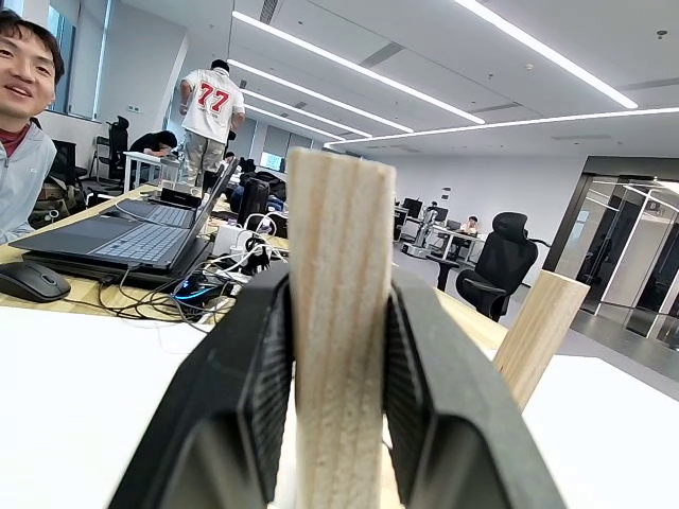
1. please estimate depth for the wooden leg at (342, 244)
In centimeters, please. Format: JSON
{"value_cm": 7.3}
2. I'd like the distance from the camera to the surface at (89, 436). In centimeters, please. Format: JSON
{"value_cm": 27.1}
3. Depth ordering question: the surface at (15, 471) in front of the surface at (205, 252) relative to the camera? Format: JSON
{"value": true}
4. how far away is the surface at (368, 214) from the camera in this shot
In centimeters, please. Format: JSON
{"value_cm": 7.3}
